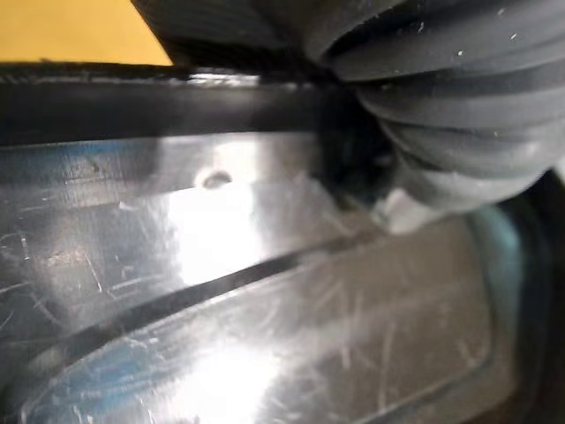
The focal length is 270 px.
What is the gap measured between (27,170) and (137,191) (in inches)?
0.97

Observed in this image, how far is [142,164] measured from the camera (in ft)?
0.248

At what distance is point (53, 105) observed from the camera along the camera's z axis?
0.062 m

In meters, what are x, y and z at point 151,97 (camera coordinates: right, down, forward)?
(-0.035, -0.031, 0.068)

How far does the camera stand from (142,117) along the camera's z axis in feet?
0.233

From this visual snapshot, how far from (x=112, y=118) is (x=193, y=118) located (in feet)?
0.066

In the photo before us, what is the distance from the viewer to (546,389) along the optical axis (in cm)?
11.8

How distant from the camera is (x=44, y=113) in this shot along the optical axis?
0.207 feet

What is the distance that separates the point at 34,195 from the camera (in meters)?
0.067

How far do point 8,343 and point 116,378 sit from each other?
0.089ft

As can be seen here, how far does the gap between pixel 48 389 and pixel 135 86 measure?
3.13 inches

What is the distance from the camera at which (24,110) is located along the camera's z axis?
6.1 centimetres

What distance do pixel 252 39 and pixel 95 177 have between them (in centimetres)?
5.4

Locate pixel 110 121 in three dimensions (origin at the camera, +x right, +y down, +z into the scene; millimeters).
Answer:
(-47, -26, 69)

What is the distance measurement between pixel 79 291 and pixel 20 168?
34 millimetres

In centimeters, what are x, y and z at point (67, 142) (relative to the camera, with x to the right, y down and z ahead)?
(-5.8, -2.0, 6.9)

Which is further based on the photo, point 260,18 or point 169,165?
point 169,165

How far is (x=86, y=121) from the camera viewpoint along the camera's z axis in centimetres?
6.7

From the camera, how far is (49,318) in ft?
0.224
